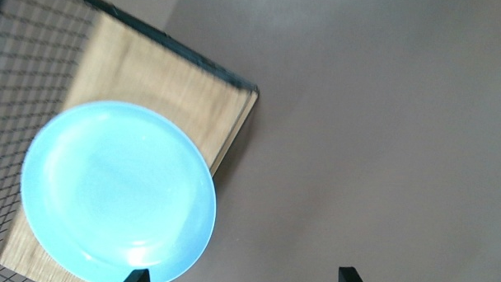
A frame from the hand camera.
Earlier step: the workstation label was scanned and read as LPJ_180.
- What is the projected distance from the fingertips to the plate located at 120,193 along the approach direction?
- Approximately 6.0 in
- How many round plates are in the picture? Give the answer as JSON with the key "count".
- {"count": 1}
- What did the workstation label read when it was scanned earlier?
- LPJ_180
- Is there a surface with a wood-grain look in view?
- Yes, there is.
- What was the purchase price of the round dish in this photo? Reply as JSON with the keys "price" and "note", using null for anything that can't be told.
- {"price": null, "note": "The photo doesn't show what it cost, so I can't tell."}
